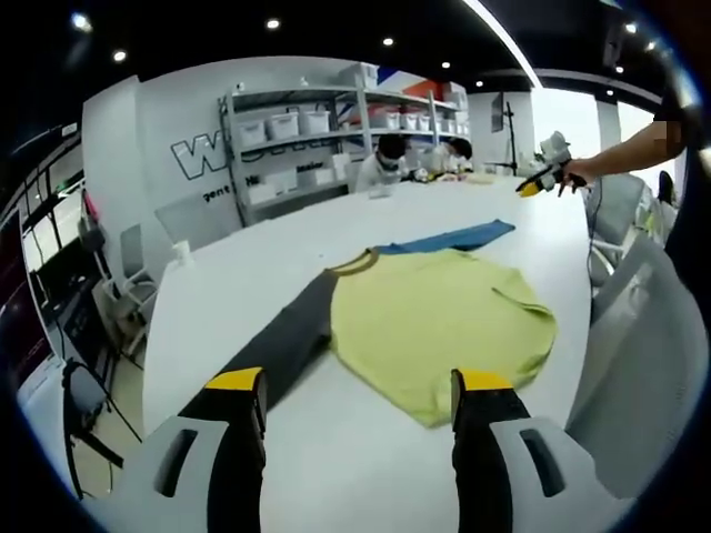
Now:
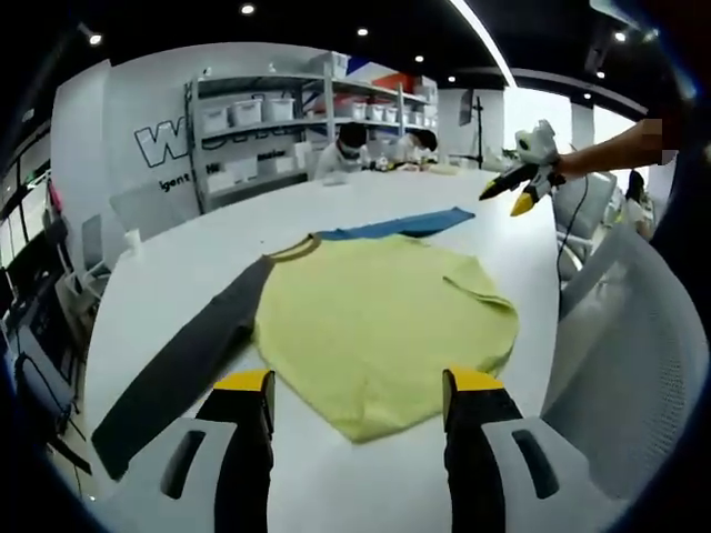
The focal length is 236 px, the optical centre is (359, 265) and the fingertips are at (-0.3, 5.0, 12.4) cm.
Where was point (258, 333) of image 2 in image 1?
[335, 341]
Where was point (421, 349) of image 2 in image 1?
[477, 351]
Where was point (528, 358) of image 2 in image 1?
[563, 359]
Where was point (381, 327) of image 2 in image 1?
[443, 333]
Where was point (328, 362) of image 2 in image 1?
[402, 364]
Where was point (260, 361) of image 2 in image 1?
[340, 365]
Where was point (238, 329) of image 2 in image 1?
[319, 337]
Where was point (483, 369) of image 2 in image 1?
[525, 368]
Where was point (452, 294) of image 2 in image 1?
[500, 304]
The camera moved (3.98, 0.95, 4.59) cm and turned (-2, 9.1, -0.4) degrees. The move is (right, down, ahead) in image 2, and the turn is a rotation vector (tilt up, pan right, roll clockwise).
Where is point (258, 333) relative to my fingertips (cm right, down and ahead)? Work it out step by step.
Same point in image 1: (335, 341)
Lens distortion: too large to triangulate
Estimated depth ~ 25.9 cm
Right of the camera ~ -12.3 cm
Down from the camera ~ 8.2 cm
Offset = (right, down, depth) - fingertips = (-12.3, 8.2, 25.9) - (-0.3, 5.0, 12.4) = (-12.0, 3.2, 13.5) cm
Would the fingertips close on that exact spot? no
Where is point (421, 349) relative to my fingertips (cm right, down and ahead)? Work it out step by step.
Same point in image 1: (477, 351)
Lens distortion: too large to triangulate
Estimated depth ~ 23.7 cm
Right of the camera ~ 6.6 cm
Down from the camera ~ 9.0 cm
Offset = (right, down, depth) - fingertips = (6.6, 9.0, 23.7) - (-0.3, 5.0, 12.4) = (6.9, 4.0, 11.3) cm
Would the fingertips close on that exact spot? no
